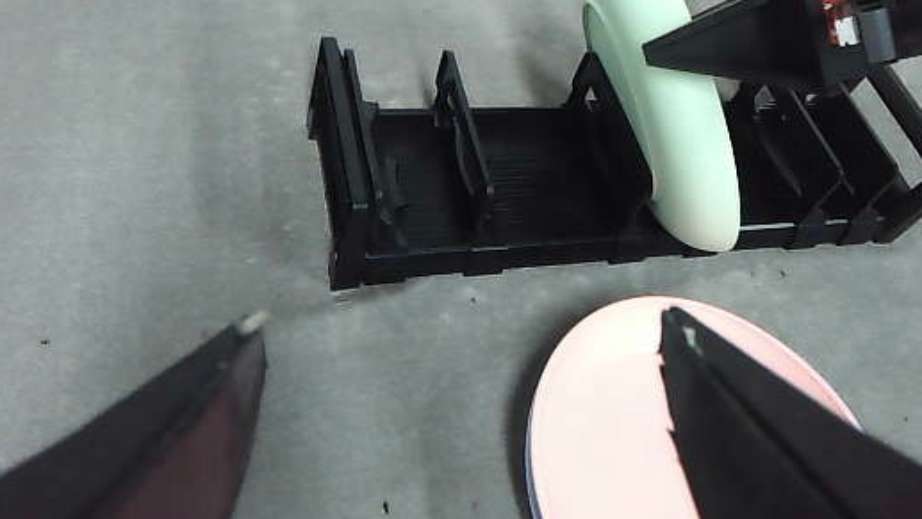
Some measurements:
Q1. how far forward along the gripper's axis is the pink plate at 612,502 relative to the finger tips
I need it in centimeters. A rough figure will do.
A1. About 21 cm.

Q2. How far forward, along the gripper's axis, is the black rack at 448,186 from the tips of the jaws? I need it in centimeters. A rough figure will do.
A2. About 36 cm.

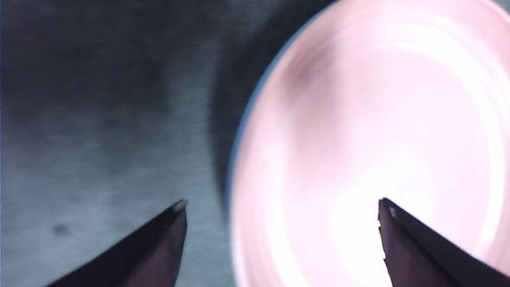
Q3. how far forward along the gripper's axis is the pink plate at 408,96 relative to the finger tips
I need it in centimeters. A rough figure will do.
A3. About 10 cm.

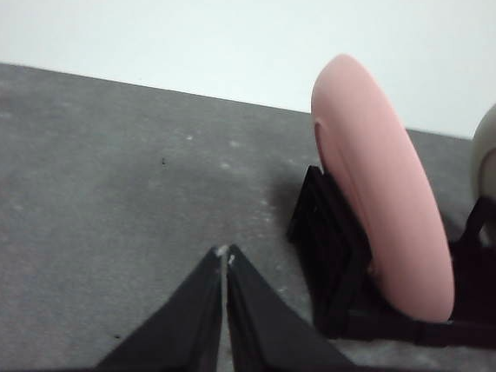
Q4. how far forward along the gripper's axis is the black rack at 350,310 relative to the finger tips
I need it in centimeters. A rough figure will do.
A4. About 12 cm.

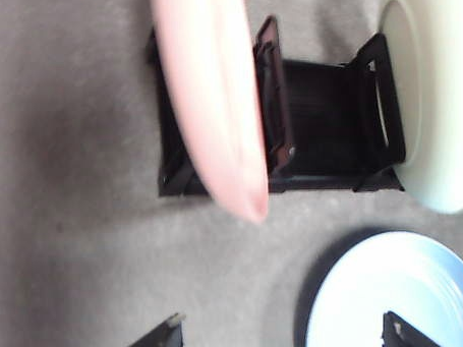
Q5. how far forward along the gripper's axis is the black rack at 331,117 relative to the finger tips
I need it in centimeters. A rough figure will do.
A5. About 31 cm.

